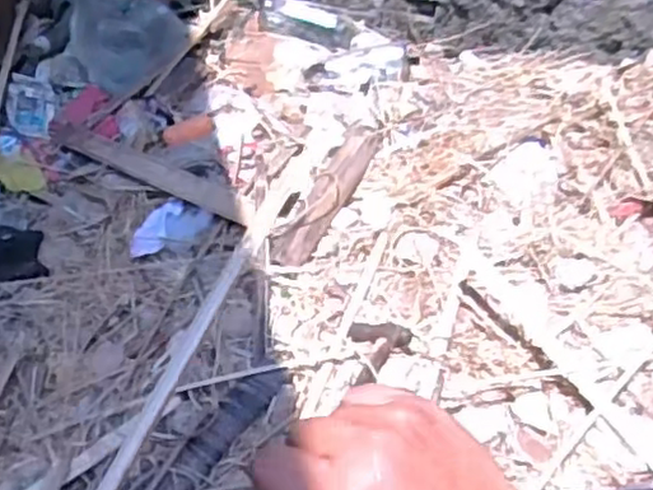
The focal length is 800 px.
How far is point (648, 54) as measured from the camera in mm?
1404

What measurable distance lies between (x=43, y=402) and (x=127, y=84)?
0.613 m

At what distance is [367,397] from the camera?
15.98 inches

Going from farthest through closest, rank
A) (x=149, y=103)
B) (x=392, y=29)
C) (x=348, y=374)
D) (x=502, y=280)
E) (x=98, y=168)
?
(x=392, y=29) → (x=149, y=103) → (x=98, y=168) → (x=502, y=280) → (x=348, y=374)

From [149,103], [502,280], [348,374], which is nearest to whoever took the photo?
[348,374]

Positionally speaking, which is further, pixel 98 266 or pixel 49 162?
pixel 49 162

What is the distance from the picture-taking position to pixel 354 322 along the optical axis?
3.243 ft

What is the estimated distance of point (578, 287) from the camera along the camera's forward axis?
3.421ft

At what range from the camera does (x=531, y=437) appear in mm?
885

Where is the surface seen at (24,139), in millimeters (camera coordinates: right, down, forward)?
(-474, -166, 1238)

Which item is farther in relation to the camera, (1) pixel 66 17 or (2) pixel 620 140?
(1) pixel 66 17

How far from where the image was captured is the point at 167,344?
3.147 feet

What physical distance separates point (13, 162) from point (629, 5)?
1033mm

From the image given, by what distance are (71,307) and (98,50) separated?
527 mm

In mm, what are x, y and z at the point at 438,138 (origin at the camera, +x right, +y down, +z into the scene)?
(174, -166, 1261)

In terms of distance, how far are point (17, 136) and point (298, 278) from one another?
0.533m

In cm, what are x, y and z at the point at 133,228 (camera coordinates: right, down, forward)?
(-27.1, -2.3, 110.6)

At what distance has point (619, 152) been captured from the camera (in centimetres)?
120.6

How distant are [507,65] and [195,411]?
2.801 ft

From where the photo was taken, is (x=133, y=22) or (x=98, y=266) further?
(x=133, y=22)

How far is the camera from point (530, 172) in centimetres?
119.4

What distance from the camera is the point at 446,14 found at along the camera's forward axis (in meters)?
1.423

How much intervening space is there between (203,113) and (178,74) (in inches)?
4.09
